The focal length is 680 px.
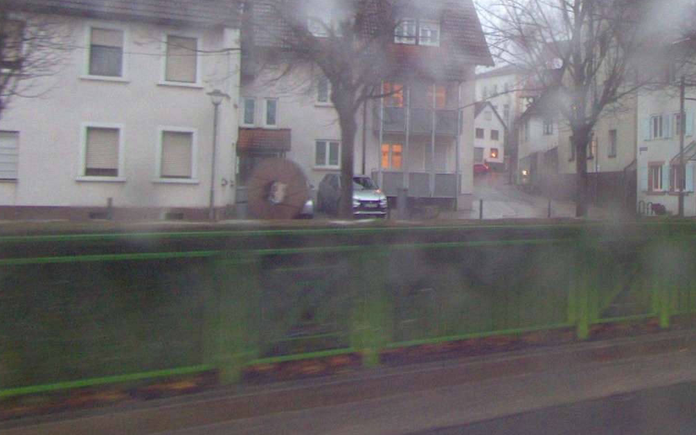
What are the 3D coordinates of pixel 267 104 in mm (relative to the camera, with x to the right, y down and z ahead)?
(-3447, -4781, 30393)

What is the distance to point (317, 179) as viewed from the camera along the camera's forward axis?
2863cm

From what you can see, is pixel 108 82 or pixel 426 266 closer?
pixel 426 266

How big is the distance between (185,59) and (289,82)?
8.27 m

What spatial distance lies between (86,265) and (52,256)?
0.20 m

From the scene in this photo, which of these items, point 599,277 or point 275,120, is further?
point 275,120

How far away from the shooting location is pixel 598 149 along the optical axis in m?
36.8

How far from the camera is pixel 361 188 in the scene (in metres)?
25.6

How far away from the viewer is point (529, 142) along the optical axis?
5533 cm

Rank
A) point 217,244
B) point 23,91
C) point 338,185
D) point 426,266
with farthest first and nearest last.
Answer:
point 23,91 → point 338,185 → point 426,266 → point 217,244

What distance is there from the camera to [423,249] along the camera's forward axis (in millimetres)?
5270

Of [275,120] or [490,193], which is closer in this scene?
[490,193]

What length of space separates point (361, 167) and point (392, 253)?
1010 inches

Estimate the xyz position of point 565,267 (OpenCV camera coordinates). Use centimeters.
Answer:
(189, 43, 578)

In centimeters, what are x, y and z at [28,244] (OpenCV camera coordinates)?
(-180, 14, 425)

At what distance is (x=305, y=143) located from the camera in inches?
1201

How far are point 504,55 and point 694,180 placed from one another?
15279mm

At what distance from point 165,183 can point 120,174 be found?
1.30 metres

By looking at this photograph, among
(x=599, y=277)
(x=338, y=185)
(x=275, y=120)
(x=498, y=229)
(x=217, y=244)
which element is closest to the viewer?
(x=217, y=244)

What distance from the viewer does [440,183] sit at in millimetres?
29955

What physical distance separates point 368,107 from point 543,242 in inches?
1003

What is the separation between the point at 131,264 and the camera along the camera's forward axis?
14.6 feet

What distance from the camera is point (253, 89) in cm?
3018
